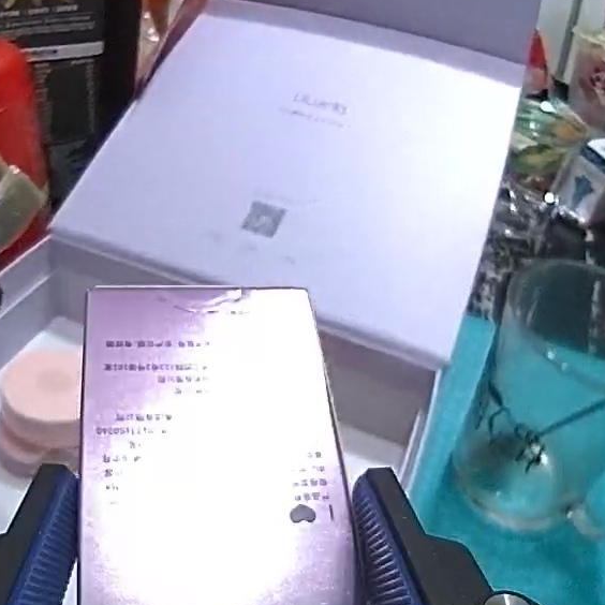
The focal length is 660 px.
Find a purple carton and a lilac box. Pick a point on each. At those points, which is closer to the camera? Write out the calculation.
Purple carton: pixel (221, 577), depth ≈ 10.3 cm
Lilac box: pixel (323, 136), depth ≈ 35.6 cm
Compare the depths: 10.3 < 35.6
Closer to the camera: purple carton
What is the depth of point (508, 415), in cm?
25.3
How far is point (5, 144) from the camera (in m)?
0.326
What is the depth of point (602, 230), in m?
0.532
